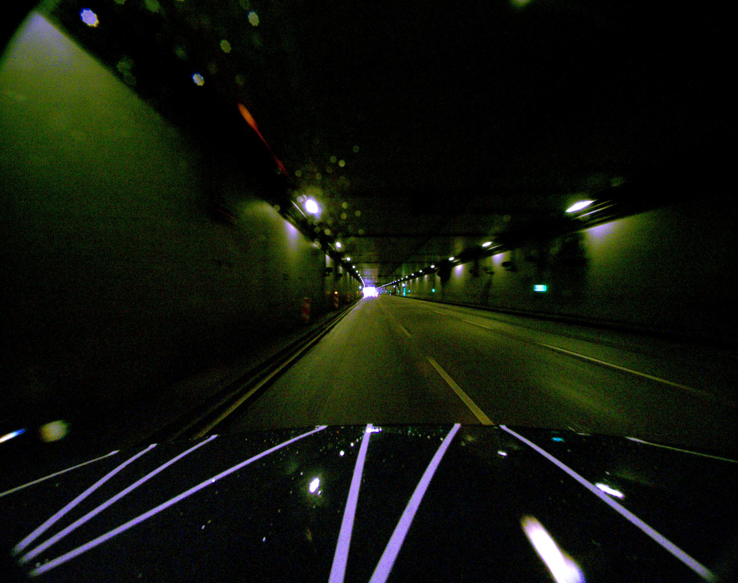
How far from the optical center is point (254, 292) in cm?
704

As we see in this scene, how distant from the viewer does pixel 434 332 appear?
32.6 ft

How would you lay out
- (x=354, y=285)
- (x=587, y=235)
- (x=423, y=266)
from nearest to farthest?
(x=587, y=235)
(x=423, y=266)
(x=354, y=285)

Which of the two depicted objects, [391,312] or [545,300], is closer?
[545,300]

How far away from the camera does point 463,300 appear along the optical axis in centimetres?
2637

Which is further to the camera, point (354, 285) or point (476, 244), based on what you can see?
point (354, 285)

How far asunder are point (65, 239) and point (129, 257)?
0.72 m

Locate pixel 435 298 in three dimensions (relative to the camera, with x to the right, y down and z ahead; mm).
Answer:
(9572, 615, 37971)

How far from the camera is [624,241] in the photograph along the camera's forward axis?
9.52m

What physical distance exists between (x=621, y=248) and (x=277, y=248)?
12535 millimetres

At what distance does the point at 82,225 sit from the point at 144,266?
870mm

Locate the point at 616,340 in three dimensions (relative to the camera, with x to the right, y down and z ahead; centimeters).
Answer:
(715, 135, 754)

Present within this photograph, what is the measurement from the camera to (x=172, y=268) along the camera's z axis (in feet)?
13.7

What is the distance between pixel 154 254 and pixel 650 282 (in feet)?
44.1

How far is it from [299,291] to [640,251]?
12787 mm

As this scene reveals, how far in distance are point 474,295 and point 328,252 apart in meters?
13.7

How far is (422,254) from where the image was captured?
82.8ft

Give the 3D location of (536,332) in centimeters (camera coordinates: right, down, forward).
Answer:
(586, 136, 913)

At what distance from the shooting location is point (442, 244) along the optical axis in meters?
19.9

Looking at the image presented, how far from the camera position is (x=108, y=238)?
3.17m

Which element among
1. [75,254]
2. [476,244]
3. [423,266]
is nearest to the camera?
[75,254]

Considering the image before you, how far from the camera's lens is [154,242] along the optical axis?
3.86m

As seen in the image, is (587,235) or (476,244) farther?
(476,244)
